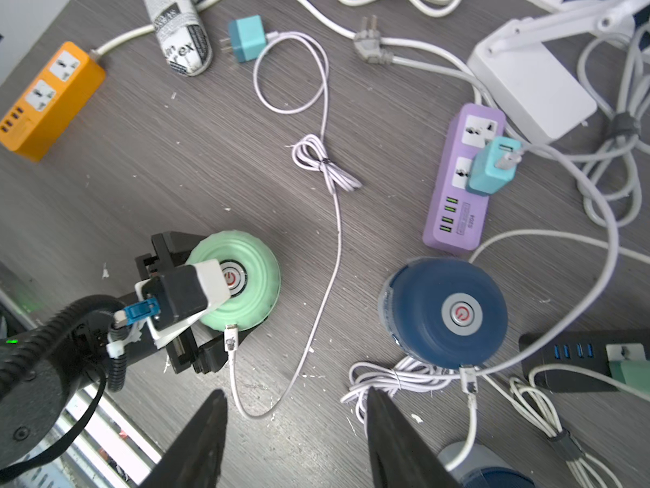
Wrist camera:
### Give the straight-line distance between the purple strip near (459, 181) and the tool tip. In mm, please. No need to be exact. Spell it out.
two hundred ninety-eight millimetres

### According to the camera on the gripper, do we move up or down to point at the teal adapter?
up

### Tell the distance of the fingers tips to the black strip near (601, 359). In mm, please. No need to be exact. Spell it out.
three hundred forty-six millimetres

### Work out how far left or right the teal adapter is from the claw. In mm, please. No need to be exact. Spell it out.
right one hundred eighty-one millimetres

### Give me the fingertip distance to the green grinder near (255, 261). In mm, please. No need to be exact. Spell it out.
one hundred forty-six millimetres

